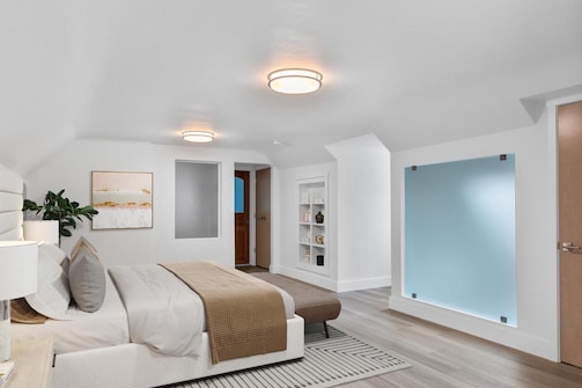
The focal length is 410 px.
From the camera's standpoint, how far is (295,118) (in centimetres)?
490

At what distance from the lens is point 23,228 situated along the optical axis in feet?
15.1

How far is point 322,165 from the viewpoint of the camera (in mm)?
6711

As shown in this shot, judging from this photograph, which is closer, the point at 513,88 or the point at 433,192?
the point at 513,88

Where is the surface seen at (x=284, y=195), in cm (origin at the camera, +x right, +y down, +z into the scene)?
(-13, 2, 780)

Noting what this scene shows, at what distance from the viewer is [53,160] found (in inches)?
237

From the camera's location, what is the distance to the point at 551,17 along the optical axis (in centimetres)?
232

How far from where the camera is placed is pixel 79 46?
2.35 metres

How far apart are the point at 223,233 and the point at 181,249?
791 millimetres

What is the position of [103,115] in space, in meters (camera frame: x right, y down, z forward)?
(-2.08, -0.87, 4.58)

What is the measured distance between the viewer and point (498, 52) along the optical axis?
2.81 m

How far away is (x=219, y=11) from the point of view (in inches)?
86.4

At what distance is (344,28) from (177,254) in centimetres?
543

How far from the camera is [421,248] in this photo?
16.3ft

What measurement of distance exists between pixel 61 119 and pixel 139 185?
2.70m

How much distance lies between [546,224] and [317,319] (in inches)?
86.3

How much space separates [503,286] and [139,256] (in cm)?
510

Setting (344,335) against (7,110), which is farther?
(344,335)

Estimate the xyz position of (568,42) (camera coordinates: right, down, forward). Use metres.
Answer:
(1.76, -0.96, 2.65)

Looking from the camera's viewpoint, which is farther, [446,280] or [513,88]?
[446,280]

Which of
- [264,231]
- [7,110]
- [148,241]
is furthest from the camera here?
[264,231]

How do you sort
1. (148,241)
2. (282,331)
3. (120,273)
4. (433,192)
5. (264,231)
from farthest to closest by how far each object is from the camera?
(264,231) → (148,241) → (433,192) → (120,273) → (282,331)

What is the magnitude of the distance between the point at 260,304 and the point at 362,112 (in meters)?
2.37
